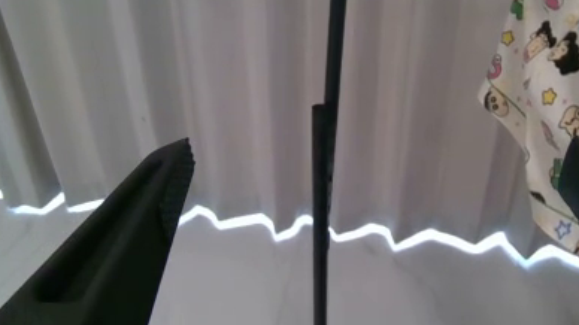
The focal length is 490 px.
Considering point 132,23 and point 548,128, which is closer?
point 548,128

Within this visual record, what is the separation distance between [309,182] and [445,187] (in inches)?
16.52

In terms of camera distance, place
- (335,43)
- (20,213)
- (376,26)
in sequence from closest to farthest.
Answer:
(335,43)
(376,26)
(20,213)

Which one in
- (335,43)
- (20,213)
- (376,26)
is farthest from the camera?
(20,213)

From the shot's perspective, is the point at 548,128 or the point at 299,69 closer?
the point at 548,128

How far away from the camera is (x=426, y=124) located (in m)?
1.365

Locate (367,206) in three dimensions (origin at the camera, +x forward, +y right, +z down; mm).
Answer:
(1540, 253, 141)

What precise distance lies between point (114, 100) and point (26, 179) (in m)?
0.419

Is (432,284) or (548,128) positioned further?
(432,284)

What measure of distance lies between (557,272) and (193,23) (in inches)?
49.58

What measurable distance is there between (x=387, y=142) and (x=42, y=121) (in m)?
1.024

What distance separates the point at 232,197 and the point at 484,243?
2.681ft

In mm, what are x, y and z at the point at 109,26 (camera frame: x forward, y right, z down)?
(1341, -471, -361)

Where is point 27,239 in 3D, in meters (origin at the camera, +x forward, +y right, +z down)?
(1.520, -0.773, 0.230)

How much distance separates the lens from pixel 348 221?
1576 mm

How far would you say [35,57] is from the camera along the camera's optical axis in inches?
55.68

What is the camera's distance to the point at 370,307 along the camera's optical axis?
51.41 inches

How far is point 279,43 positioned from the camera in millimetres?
1300

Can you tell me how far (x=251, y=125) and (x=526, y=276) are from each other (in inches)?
36.31

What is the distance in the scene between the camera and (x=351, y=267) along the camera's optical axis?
1.421 meters

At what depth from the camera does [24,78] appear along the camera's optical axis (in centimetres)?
145.8

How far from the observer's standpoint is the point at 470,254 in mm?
1447

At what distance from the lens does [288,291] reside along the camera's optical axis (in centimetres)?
135.5
